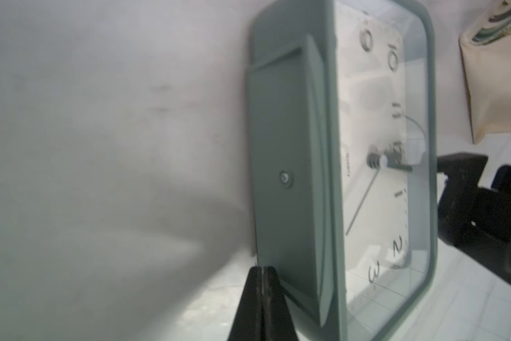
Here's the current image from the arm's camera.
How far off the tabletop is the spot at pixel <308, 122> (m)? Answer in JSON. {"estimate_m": 0.039}
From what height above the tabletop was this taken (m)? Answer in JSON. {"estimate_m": 0.091}
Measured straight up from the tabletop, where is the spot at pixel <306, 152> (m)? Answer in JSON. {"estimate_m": 0.038}
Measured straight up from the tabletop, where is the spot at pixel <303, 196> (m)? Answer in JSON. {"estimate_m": 0.037}
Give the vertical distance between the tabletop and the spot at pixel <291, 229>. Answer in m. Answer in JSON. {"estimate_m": 0.031}
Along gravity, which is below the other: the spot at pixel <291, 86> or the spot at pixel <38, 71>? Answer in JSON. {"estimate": "spot at pixel <38, 71>"}
